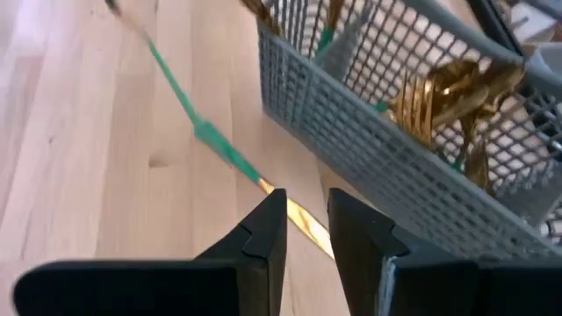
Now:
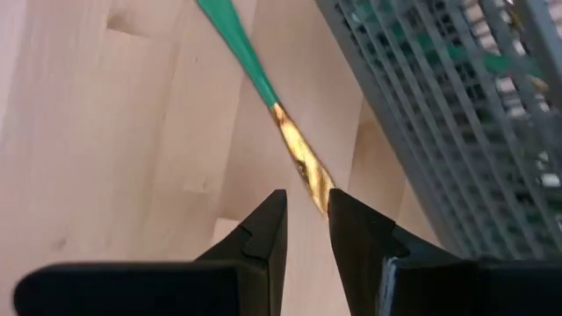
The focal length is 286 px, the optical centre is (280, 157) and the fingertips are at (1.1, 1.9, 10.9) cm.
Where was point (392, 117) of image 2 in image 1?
[342, 166]
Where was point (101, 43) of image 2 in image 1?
[147, 177]
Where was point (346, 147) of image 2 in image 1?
[316, 192]
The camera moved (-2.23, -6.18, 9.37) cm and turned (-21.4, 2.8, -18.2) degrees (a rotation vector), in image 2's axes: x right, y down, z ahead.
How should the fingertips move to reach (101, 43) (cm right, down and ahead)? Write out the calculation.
Same point in image 1: (147, 177)
Lens distortion: small
Without the rotation = (147, 177) rotated by (21.4, -2.8, 18.2) degrees = (137, 17)
Disparity in x = 137 - 101 = 36 px
Pixels from centre = 137 - 280 = -143 px
Depth = (focal length * move right - pixels from centre * move ahead) / disparity = (286 * (-2.23) - (-143) * 9.37) / 36 = (-637.78 - (-1339.91)) / 36 = 702.13 / 36 = 19.5 cm
Right of the camera ≈ -12.4 cm
Down from the camera ≈ -7.9 cm
Offset = (right, down, depth) - fingertips = (-12.4, -7.9, 19.5) - (1.1, 1.9, 10.9) = (-13.5, -9.8, 8.6) cm
Is that point where the fingertips would close? no
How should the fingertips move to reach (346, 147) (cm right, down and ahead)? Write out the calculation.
Same point in image 1: (316, 192)
Lens distortion: small
Without the rotation = (316, 192) rotated by (21.4, -2.8, 18.2) degrees = (307, 93)
Disparity in y = 93 - 147 = -54 px
Pixels from centre = 93 - 157 = -64 px
Depth = (focal length * move down - pixels from centre * move ahead) / disparity = (286 * (-6.18) - (-64) * 9.37) / (-54) = (-1767.48 - (-599.68)) / (-54) = -1167.8 / (-54) = 21.6 cm
Right of the camera = (x - centre x) * depth / focal length = (346 - 280) * 21.6 / 286 = 5.0 cm
Down from the camera = (y - centre y) * depth / focal length = (147 - 157) * 21.6 / 286 = -0.8 cm
Offset = (right, down, depth) - fingertips = (5.0, -0.8, 21.6) - (1.1, 1.9, 10.9) = (3.9, -2.7, 10.7) cm
Is that point where the fingertips would close? no
